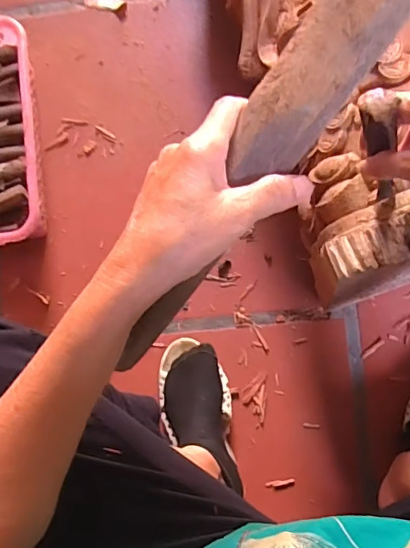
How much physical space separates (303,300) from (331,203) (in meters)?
0.205

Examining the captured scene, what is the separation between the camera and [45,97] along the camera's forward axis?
814 millimetres

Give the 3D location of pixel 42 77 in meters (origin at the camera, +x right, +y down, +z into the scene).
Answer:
(-0.246, -0.295, 0.822)

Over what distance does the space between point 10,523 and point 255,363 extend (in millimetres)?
428

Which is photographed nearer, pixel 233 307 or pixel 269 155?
pixel 269 155

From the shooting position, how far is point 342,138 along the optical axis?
0.529 metres

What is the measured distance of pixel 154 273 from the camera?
0.932 feet

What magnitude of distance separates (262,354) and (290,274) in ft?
0.406

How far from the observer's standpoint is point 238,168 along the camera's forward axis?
315 millimetres

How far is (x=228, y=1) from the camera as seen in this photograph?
68.5 cm

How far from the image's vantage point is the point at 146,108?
76.9 centimetres

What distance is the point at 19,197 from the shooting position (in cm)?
71.1

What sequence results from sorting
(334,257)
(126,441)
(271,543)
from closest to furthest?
(271,543)
(126,441)
(334,257)

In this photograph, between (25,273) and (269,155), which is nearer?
(269,155)

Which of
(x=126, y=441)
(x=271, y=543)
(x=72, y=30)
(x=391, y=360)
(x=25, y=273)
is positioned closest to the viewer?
(x=271, y=543)

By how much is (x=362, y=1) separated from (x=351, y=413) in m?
0.506

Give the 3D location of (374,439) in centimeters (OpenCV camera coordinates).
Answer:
(23.4, 22.8, 63.2)

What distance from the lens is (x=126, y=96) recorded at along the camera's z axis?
0.782 metres

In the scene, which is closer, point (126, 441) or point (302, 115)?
point (302, 115)

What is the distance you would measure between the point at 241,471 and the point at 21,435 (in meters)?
0.436

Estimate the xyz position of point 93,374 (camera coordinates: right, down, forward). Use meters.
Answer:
(-0.067, 0.062, 0.297)

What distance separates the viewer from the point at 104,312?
0.280 metres

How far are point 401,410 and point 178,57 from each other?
1.997ft
